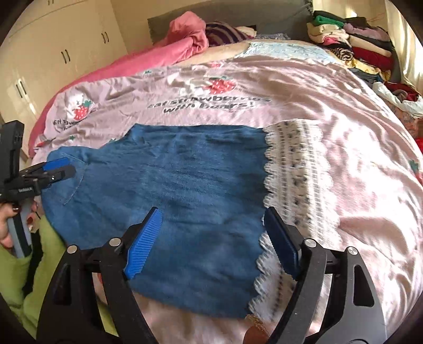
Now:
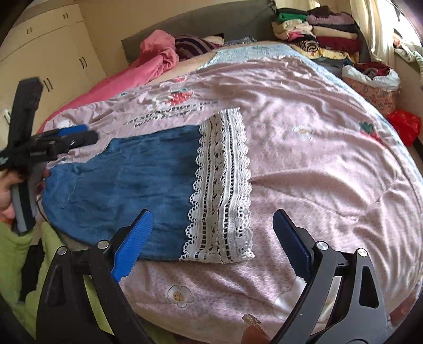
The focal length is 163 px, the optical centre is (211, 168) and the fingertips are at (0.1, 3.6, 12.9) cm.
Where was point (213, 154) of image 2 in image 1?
[290, 180]
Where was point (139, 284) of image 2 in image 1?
[175, 331]
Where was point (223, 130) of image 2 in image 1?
[302, 149]
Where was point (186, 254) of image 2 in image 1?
[254, 314]
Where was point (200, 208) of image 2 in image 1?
[275, 256]
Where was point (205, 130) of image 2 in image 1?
[274, 141]
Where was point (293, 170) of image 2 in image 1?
[367, 213]
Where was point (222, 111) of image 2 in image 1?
[296, 120]
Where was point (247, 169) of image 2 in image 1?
[334, 211]
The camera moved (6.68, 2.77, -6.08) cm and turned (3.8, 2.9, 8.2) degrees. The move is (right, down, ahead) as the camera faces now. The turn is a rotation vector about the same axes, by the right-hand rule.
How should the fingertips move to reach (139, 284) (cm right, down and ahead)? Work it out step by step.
Match in image 1: (175, 331)
Lens distortion: too large to triangulate
Estimated depth ≈ 13.9 cm
Right of the camera ≈ -8.2 cm
Down from the camera ≈ 13.3 cm
From the fingertips = (right, down, depth) - fingertips = (-8.2, 13.3, 13.9) - (0.1, 3.6, 12.9) = (-8.3, 9.7, 1.0) cm
Would closing now pinch that exact spot? no
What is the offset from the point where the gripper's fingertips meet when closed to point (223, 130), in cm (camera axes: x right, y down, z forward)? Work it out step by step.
Match in image 1: (302, 149)
Lens distortion: too large to triangulate
Estimated depth ≈ 21.4 cm
Right of the camera = (x - centre x) × depth / focal length = (223 - 211) × 21.4 / 163 = 1.6 cm
Down from the camera = (y - centre y) × depth / focal length = (130 - 168) × 21.4 / 163 = -5.0 cm
From the fingertips = (right, down, depth) - fingertips = (1.6, -5.0, 21.4) - (0.1, 3.6, 12.9) = (1.5, -8.6, 8.5) cm
Would closing now pinch that exact spot? no
